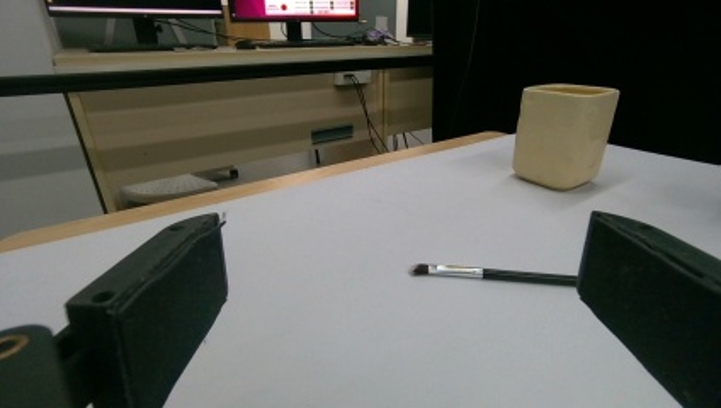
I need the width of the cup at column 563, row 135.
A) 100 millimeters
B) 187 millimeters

A) 100 millimeters

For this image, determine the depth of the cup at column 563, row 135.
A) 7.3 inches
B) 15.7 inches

B) 15.7 inches

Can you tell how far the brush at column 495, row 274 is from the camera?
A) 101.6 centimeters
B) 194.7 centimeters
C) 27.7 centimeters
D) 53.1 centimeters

C) 27.7 centimeters

